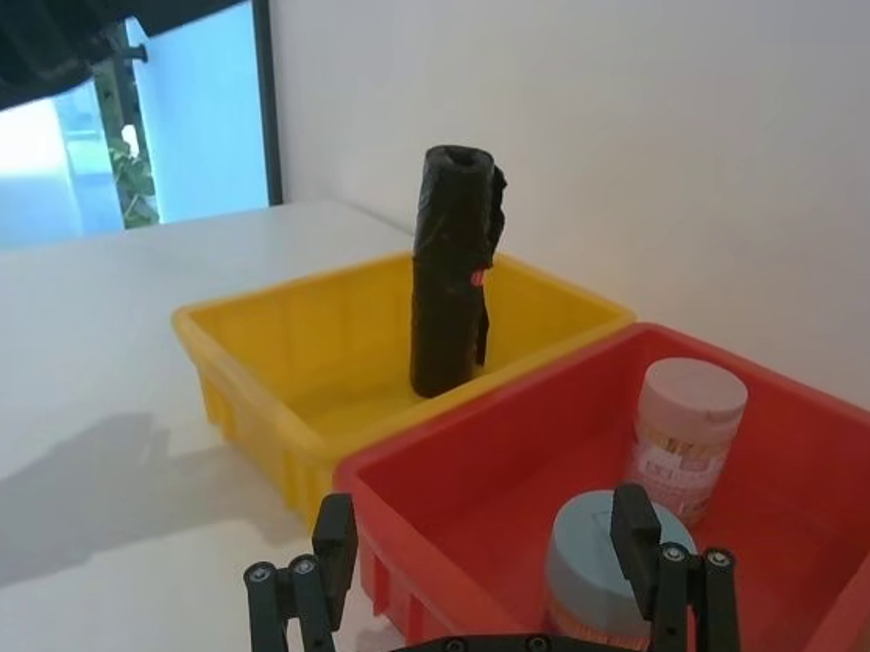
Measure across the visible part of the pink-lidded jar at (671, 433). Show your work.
Physical span: about 4.7 cm
Opposite edges: (634, 420), (726, 454)
Span in the image = sqrt((726 - 634)^2 + (454 - 420)^2) = 98 px
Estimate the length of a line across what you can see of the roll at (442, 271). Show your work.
Physical span: about 4.4 cm
Opposite edges: (413, 268), (484, 277)
Span in the image = sqrt((484 - 413)^2 + (277 - 268)^2) = 72 px
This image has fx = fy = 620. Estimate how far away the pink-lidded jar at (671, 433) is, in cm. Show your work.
Depth = focal length * physical span / span in the image = 620 * 4.7 / 98 = 29.7 cm
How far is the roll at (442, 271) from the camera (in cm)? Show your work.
Depth = focal length * physical span / span in the image = 620 * 4.4 / 72 = 37.9 cm
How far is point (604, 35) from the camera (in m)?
0.442
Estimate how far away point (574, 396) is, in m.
0.351
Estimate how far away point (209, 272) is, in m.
0.567
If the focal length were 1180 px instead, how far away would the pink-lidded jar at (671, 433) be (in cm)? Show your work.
Depth = focal length * physical span / span in the image = 1180 * 4.7 / 98 = 56.6 cm
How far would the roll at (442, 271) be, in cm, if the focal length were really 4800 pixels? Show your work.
Depth = focal length * physical span / span in the image = 4800 * 4.4 / 72 = 293.3 cm
